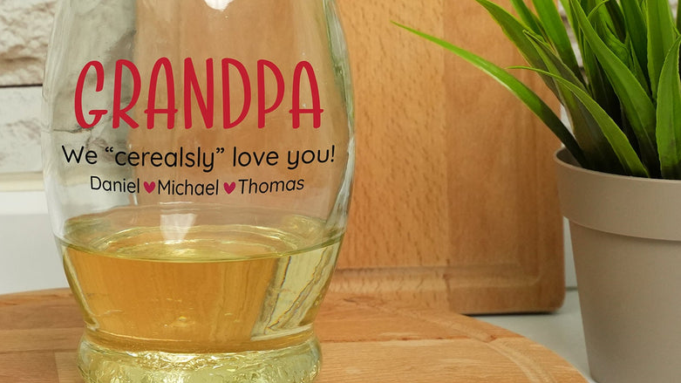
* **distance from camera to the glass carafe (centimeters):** 56.9
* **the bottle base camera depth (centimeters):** 57.3
